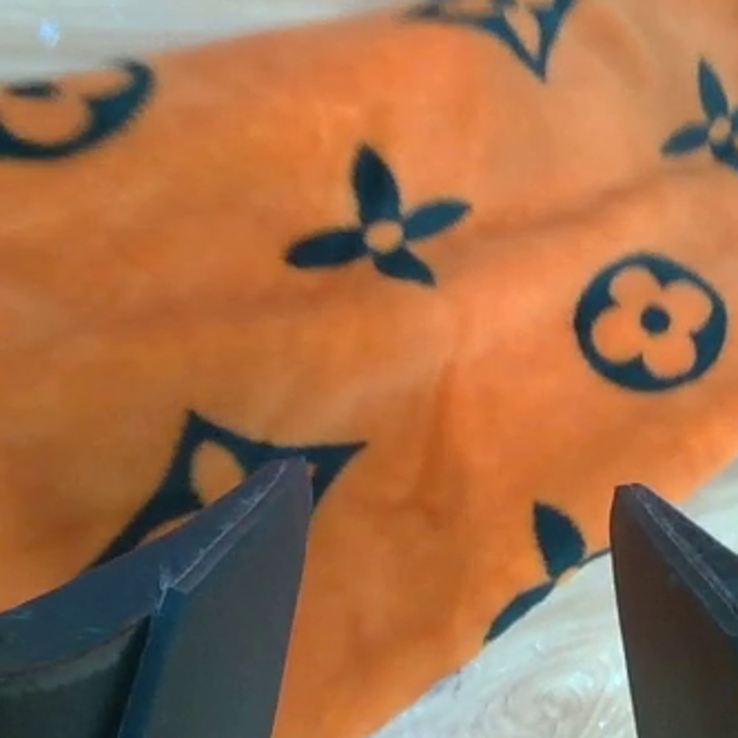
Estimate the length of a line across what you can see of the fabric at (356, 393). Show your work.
Real size ≈ 19.4 cm
Edges: (272, 34), (427, 690)
Size in the image = √((427 - 272)² + (690 - 34)²) = 674 px
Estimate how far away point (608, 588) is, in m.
0.31
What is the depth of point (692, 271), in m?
0.31
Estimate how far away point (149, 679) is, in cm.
7.6
